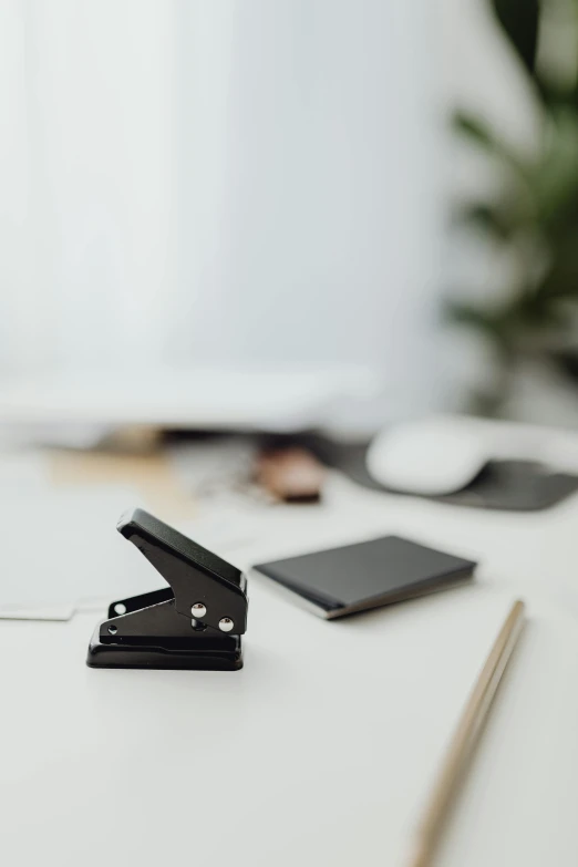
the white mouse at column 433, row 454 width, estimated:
2.3 inches.
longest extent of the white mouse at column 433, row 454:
4.0 inches.
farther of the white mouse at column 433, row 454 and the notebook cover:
The white mouse.
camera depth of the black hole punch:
23.7 inches.
